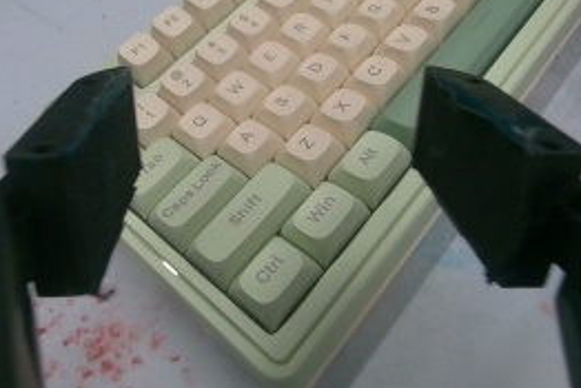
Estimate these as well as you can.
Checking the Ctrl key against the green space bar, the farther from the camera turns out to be the green space bar.
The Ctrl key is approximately 0.022 m in width.
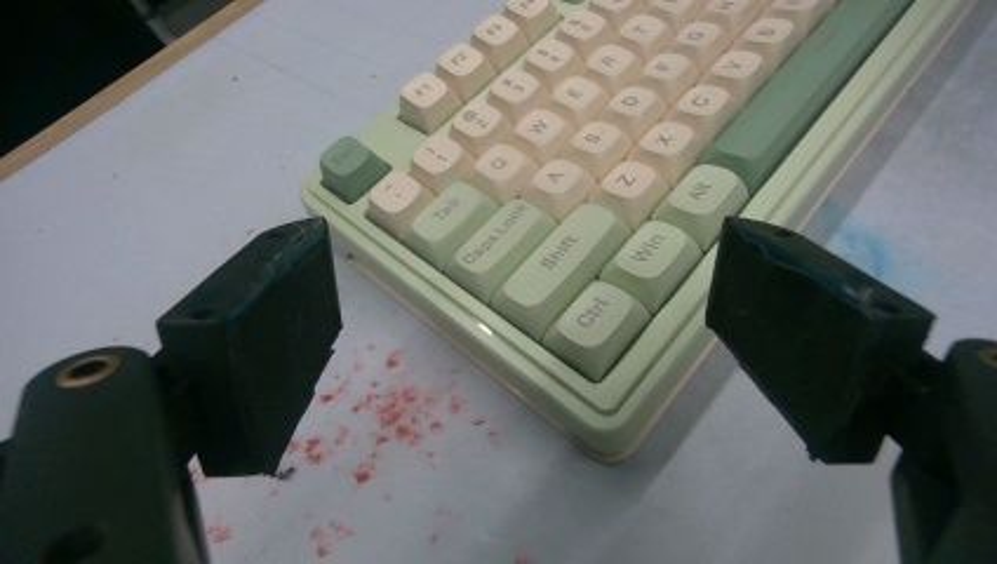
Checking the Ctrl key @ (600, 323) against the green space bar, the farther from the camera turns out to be the green space bar.
